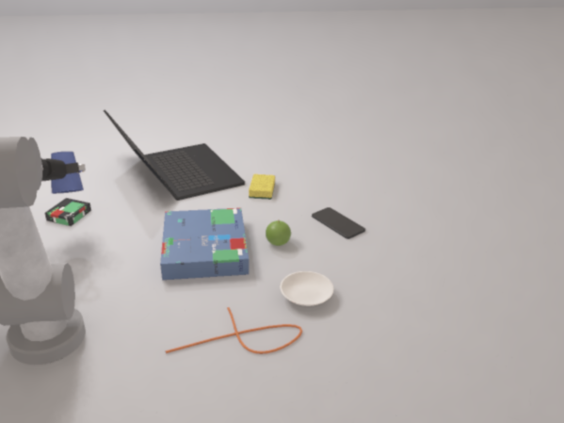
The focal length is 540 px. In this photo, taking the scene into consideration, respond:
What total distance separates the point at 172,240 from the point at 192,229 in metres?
0.065

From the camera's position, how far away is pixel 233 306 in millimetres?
1167

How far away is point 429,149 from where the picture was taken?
1908 mm

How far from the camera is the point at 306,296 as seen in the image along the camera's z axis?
1196 millimetres

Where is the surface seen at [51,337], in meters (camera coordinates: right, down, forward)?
(-0.436, 0.238, 1.023)

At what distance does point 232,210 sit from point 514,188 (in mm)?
883

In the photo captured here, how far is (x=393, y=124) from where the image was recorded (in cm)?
209.9

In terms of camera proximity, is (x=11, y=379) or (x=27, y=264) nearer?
(x=27, y=264)

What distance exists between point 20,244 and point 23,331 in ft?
0.762

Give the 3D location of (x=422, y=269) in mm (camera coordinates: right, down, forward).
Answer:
(336, 140, 1296)

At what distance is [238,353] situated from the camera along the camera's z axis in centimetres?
104.9

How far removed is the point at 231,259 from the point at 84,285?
1.093ft

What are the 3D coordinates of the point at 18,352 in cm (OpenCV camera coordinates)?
(-48.7, 26.1, 100.0)

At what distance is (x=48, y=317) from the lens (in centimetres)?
98.4

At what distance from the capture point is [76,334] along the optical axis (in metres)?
1.039

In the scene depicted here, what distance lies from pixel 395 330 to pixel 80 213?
87.7cm

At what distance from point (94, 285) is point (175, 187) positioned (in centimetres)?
46.3

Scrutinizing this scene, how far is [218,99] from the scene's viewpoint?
230.3 cm

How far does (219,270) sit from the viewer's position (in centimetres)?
124.7
